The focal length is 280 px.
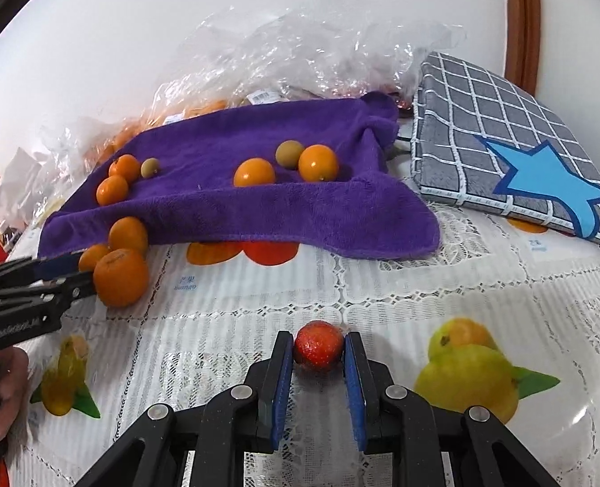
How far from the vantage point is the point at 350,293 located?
5.65 inches

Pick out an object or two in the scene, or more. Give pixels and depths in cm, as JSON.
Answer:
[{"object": "tablecloth", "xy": [447, 279], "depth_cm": 13.9}, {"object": "small red fruit", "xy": [317, 345], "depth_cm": 10.4}, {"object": "blue star", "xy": [518, 158], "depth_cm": 19.8}]

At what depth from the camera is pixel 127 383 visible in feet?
0.386

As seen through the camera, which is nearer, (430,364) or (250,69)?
(430,364)

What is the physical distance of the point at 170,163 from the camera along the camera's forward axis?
0.306 meters

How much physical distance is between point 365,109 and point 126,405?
326 millimetres

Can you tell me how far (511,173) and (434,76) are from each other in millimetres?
179

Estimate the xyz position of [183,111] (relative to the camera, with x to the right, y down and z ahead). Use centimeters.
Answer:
(-19.0, -21.7, 38.1)

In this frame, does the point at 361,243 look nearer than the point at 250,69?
Yes

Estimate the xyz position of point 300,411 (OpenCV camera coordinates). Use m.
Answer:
(-0.001, 0.071, 0.101)

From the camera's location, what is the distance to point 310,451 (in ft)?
0.284

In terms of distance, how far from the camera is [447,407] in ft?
0.295

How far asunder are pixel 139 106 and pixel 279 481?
626mm

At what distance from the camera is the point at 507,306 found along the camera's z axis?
11.9cm

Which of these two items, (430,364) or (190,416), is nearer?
(190,416)

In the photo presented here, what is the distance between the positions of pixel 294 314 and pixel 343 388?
0.154ft

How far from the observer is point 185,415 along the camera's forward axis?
66 millimetres

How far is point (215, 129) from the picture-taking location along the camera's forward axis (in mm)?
331
